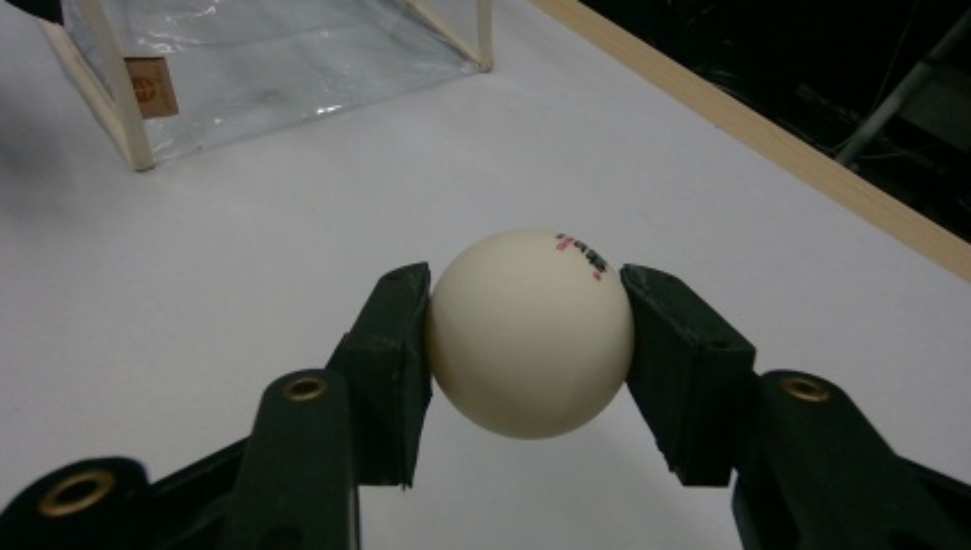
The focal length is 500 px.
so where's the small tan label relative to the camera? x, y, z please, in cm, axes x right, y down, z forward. (-16.5, -9.2, 24.5)
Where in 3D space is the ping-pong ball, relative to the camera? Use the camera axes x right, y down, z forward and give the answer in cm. (0.7, 0.7, 8.2)
